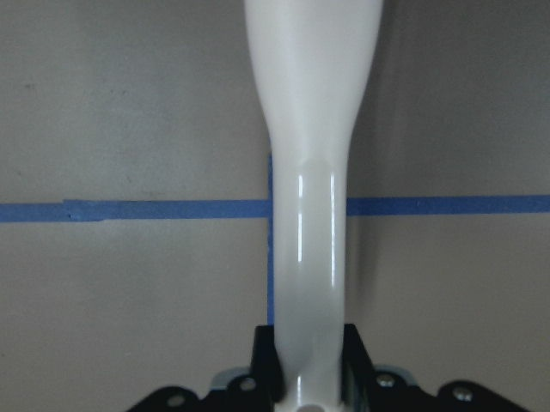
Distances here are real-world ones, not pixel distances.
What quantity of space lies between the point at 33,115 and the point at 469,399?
19.2 centimetres

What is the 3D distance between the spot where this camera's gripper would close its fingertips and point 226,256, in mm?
67

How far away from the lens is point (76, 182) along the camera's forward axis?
0.604 ft

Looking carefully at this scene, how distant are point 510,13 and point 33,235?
9.46 inches

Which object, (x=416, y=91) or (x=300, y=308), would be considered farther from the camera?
(x=416, y=91)

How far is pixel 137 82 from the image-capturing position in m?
0.17

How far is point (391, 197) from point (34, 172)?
16.9 cm

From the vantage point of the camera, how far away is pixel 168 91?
0.17 meters

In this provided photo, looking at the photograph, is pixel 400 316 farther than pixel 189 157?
Yes

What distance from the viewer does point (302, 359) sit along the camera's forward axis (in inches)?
5.22

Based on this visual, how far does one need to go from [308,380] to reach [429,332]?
12.7cm

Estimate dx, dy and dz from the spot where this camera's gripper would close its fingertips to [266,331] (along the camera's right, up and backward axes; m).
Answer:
(-0.016, 0.012, 0.012)

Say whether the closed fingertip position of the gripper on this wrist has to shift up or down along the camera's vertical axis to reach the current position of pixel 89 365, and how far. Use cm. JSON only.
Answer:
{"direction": "down", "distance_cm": 3.2}

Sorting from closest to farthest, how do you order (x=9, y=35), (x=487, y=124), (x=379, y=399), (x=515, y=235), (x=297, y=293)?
(x=379, y=399)
(x=297, y=293)
(x=9, y=35)
(x=487, y=124)
(x=515, y=235)

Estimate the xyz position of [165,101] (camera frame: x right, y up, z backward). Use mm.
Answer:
(-50, 44, -173)

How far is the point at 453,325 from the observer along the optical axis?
0.757 feet

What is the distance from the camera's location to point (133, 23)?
0.16 metres

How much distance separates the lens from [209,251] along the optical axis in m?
0.20

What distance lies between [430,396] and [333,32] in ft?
0.35

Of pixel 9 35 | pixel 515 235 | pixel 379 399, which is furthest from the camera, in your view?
pixel 515 235

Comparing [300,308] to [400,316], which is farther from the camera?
[400,316]

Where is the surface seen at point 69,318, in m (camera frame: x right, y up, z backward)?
(-0.112, -0.061, -0.211)

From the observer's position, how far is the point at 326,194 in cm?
12.7

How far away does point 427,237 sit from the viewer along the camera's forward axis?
20.8 centimetres

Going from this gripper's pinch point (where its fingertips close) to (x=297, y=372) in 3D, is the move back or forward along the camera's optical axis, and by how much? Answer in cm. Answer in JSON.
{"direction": "back", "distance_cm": 2.7}

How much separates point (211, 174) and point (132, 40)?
0.214 feet

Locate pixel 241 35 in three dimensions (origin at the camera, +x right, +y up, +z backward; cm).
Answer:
(-1.6, 7.0, -16.5)
